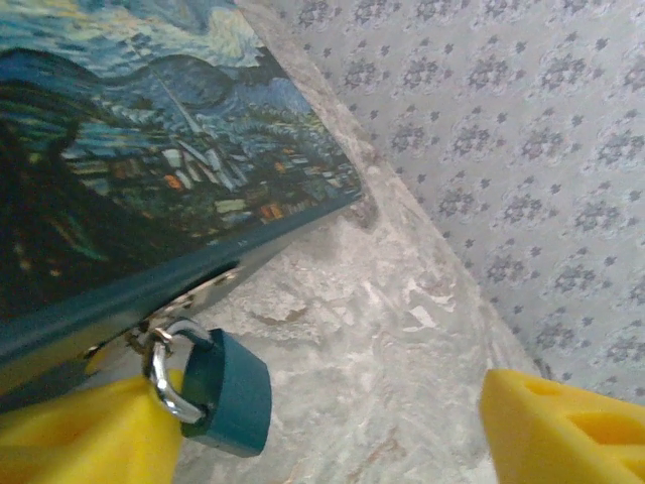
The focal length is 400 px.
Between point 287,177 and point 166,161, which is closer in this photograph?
point 166,161

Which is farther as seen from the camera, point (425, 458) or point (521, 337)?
point (521, 337)

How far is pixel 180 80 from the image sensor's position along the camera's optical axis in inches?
3.13

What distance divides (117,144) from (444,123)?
544mm

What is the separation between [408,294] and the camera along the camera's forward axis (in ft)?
1.04

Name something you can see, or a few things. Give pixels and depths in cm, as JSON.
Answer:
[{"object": "blue box", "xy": [151, 171], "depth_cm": 6.3}, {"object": "silver shackle", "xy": [166, 378], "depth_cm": 7.4}, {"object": "teal padlock", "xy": [227, 393], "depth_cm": 8.0}]

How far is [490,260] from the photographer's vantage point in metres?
0.56

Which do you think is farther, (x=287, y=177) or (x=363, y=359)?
(x=363, y=359)

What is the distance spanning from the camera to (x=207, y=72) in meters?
0.09

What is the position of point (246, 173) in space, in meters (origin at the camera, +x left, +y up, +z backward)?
(0.017, 0.014, -0.081)

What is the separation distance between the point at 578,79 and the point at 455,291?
0.31 m

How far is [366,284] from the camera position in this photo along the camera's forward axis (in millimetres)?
270

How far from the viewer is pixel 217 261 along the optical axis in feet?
0.21

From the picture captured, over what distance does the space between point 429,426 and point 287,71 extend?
1.184ft

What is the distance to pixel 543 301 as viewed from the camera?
0.55 meters

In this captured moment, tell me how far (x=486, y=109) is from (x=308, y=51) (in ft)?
0.90

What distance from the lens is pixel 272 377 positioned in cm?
15.9

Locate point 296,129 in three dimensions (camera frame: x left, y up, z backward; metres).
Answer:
(0.009, 0.033, -0.115)
